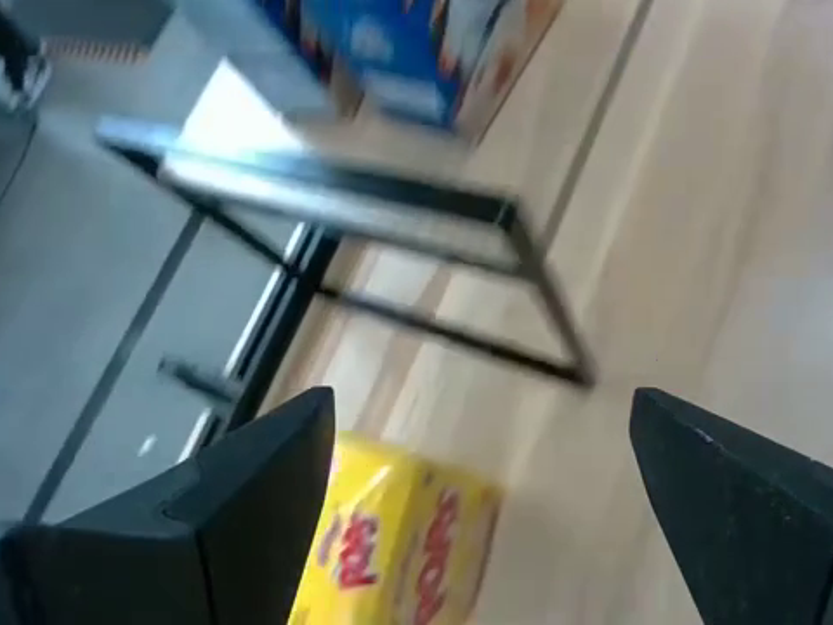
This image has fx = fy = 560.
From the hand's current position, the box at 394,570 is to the left.
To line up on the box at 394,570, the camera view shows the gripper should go down.
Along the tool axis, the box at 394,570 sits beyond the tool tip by six centimetres.
